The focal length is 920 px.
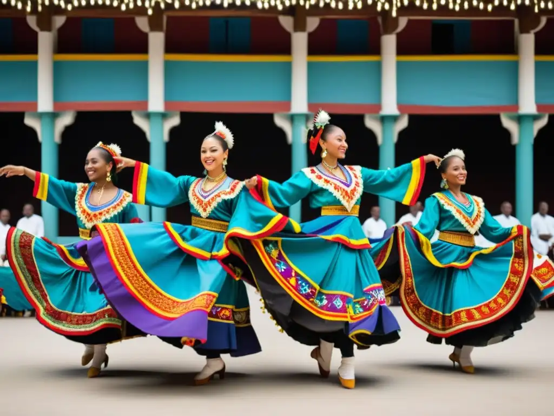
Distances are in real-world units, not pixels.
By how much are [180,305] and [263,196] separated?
3.03 feet

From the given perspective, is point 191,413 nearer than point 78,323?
Yes

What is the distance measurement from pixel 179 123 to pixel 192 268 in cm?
1130

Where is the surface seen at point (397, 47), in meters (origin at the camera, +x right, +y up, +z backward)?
(2.14, 2.83, -16.31)

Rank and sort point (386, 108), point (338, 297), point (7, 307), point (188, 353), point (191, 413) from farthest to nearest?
1. point (386, 108)
2. point (7, 307)
3. point (188, 353)
4. point (338, 297)
5. point (191, 413)

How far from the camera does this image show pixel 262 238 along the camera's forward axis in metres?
5.68

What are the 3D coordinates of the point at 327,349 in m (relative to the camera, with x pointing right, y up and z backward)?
(0.33, -0.93, -6.03)

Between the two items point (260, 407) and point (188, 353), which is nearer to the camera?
point (260, 407)

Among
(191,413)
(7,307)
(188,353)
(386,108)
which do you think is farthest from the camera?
(386,108)

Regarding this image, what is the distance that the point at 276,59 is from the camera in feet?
49.7

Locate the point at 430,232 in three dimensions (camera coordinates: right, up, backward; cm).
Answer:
(110, -18, -658)

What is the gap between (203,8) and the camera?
14883mm

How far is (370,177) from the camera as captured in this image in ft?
20.4

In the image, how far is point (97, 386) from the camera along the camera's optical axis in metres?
5.66

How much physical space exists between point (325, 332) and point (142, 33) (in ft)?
38.3

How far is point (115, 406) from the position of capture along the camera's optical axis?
496cm

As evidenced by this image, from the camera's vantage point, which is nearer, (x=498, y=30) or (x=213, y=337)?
(x=213, y=337)

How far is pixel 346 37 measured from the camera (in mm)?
16250

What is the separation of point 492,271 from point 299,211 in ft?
27.6

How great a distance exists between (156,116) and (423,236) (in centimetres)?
903

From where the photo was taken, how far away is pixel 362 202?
18.0m

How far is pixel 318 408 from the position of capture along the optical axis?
494 centimetres

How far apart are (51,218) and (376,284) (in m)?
9.79
